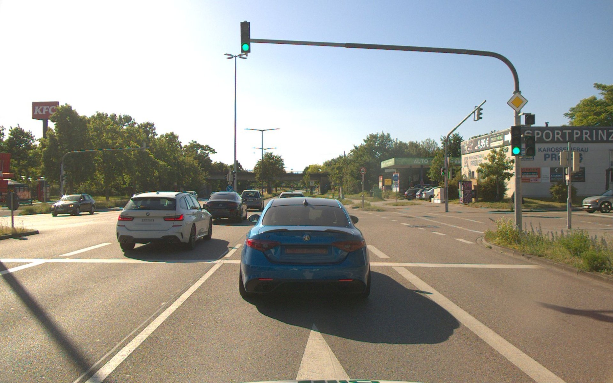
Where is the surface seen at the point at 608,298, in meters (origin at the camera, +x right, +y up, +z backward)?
(4.49, -1.59, -7.79)

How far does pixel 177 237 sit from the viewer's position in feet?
39.7

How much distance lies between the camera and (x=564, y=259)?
1100cm

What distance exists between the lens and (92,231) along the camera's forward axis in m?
19.4

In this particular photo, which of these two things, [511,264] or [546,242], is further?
[546,242]

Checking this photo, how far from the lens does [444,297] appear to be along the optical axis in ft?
25.0

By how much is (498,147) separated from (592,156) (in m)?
7.98

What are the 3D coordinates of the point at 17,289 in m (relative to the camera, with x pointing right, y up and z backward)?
(-4.57, -1.49, -8.00)

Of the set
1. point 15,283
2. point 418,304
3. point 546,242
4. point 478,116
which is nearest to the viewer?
point 418,304

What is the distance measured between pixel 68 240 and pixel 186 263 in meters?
6.82

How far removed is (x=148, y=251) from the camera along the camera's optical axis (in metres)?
12.9

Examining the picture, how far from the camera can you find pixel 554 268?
1073cm

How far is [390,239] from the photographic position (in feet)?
55.2

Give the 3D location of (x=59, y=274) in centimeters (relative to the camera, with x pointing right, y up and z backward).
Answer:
(-460, -151, -941)

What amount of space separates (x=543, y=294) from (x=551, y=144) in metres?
42.1

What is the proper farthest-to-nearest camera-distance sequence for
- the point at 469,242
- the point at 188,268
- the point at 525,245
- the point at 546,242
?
1. the point at 469,242
2. the point at 546,242
3. the point at 525,245
4. the point at 188,268

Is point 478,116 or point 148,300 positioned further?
point 478,116

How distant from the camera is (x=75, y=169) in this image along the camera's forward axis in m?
58.5

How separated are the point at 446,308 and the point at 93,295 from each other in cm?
507

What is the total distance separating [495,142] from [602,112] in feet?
124

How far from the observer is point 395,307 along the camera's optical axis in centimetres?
696

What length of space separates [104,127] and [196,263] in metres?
67.0
